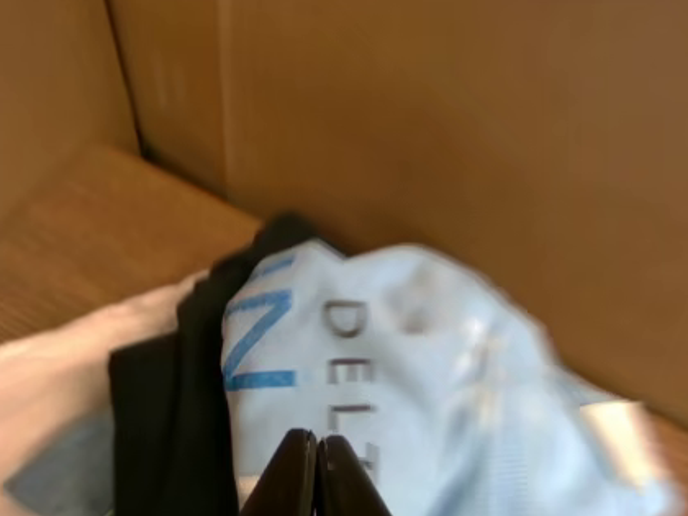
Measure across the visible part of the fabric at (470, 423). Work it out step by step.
Real size ≈ 18.6 cm
Edges: (227, 314), (672, 514)
Apparent size = √((672 - 227)² + (514 - 314)²) = 488 px
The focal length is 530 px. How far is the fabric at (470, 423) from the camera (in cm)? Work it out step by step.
Distance from the camera = focal length × real size / apparent size = 530 × 18.6 / 488 = 20.2 cm
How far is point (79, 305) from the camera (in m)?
0.36
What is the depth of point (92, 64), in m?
0.37
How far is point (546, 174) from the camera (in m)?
0.27
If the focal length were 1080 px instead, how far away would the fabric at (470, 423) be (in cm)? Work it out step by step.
Distance from the camera = focal length × real size / apparent size = 1080 × 18.6 / 488 = 41.2 cm
